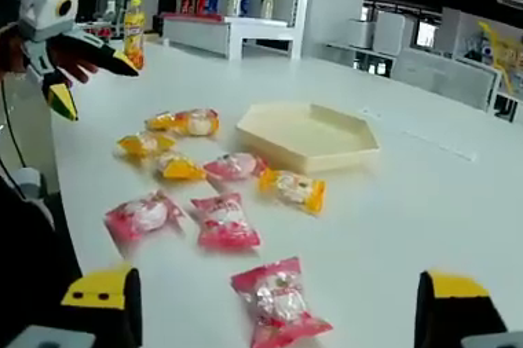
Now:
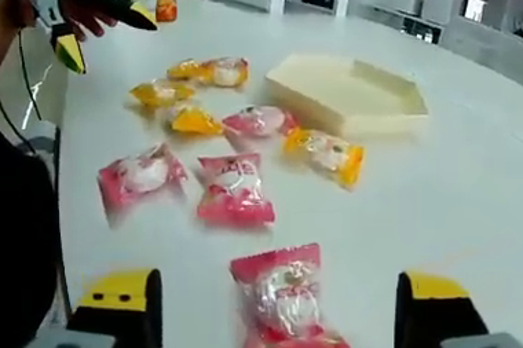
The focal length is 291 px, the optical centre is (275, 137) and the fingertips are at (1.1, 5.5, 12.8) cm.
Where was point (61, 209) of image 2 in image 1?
[76, 247]
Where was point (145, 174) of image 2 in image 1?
[149, 214]
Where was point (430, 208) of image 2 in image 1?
[385, 225]
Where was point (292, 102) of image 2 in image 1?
[261, 148]
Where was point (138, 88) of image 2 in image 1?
[124, 140]
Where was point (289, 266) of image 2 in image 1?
[278, 275]
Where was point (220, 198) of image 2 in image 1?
[215, 230]
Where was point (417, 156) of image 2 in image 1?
[373, 184]
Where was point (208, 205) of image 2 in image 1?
[206, 236]
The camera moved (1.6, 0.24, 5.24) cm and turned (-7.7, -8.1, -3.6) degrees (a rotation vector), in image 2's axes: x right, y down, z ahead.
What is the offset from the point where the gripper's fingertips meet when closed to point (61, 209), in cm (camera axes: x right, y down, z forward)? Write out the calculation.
Match in image 1: (76, 247)
Lens distortion: noticeable, but triangulation still works here
With the camera's turn undone = (76, 247) rotated by (7.7, 8.1, 3.6) degrees = (133, 188)
Disparity in x = 133 - 61 = 72 px
Pixels from centre = 133 - 275 = -142 px
Depth = (focal length × move right - pixels from centre × move ahead) / disparity = (291 × 1.6 - (-142) × 5.24) / 72 = (465.6 - (-744.08)) / 72 = 1209.68 / 72 = 16.8 cm
Right of the camera ≈ -15.9 cm
Down from the camera ≈ 5.4 cm
From the fingertips = (right, down, depth) - fingertips = (-15.9, 5.4, 16.8) - (1.1, 5.5, 12.8) = (-17.0, -0.1, 4.0) cm
Between the fingers? no
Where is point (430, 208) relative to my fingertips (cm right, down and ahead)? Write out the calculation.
Match in image 1: (385, 225)
Lens distortion: too large to triangulate
Estimated depth ≈ 21.1 cm
Right of the camera ≈ 12.8 cm
Down from the camera ≈ 5.9 cm
From the fingertips = (right, down, depth) - fingertips = (12.8, 5.9, 21.1) - (1.1, 5.5, 12.8) = (11.7, 0.4, 8.3) cm
Between the fingers? no
